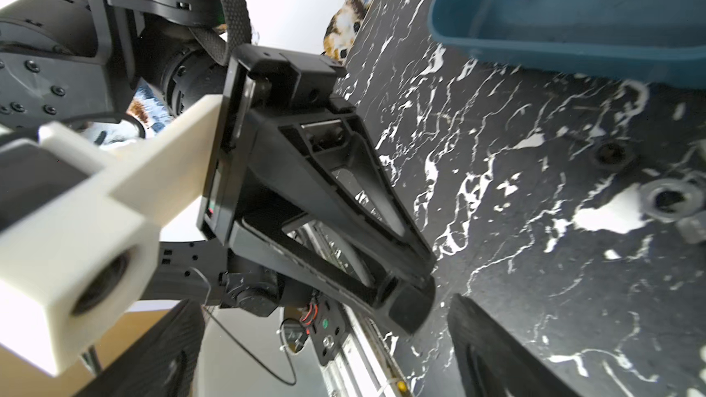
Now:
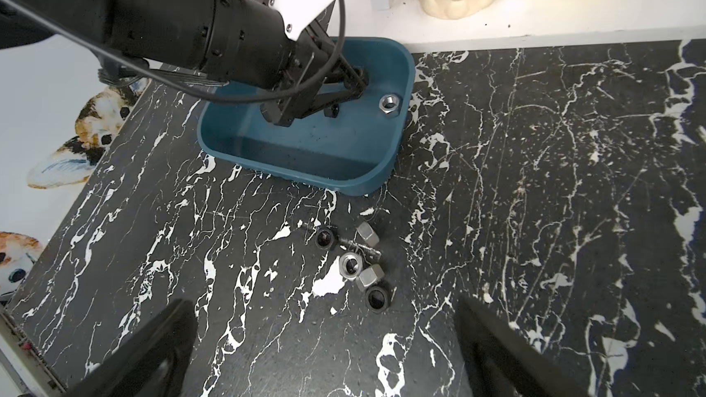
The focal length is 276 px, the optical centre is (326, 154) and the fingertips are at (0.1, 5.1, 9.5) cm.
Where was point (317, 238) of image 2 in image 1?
[594, 152]
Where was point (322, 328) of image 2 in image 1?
[586, 271]
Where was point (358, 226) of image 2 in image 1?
[700, 141]
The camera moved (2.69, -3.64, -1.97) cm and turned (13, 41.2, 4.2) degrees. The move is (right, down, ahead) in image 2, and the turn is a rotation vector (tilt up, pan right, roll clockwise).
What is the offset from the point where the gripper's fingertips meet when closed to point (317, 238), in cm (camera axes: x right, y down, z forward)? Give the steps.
Match in image 1: (594, 152)
Lens distortion: small, but non-square pixels can throw off triangulation
Depth ≈ 29.0 cm
Right of the camera ≈ -1.0 cm
Down from the camera ≈ 8.2 cm
Offset = (right, down, depth) - fingertips = (-1.0, 8.2, 29.0) - (0.1, 5.1, 9.5) = (-1.1, 3.1, 19.5) cm
Would the fingertips close on that exact spot? no
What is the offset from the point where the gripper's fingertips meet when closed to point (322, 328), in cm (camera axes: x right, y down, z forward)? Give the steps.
Match in image 1: (586, 271)
Lens distortion: small, but non-square pixels can throw off triangulation
Depth ≈ 26.3 cm
Right of the camera ≈ -0.3 cm
Down from the camera ≈ 15.5 cm
Offset = (right, down, depth) - fingertips = (-0.3, 15.5, 26.3) - (0.1, 5.1, 9.5) = (-0.4, 10.4, 16.8) cm
Would the fingertips close on that exact spot? no
